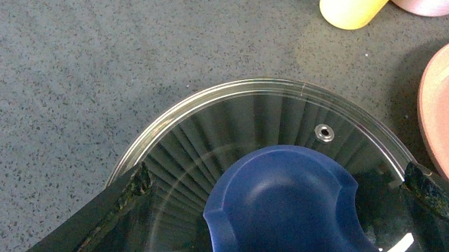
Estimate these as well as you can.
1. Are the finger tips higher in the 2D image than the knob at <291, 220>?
Yes
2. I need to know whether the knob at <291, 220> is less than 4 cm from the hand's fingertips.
Yes
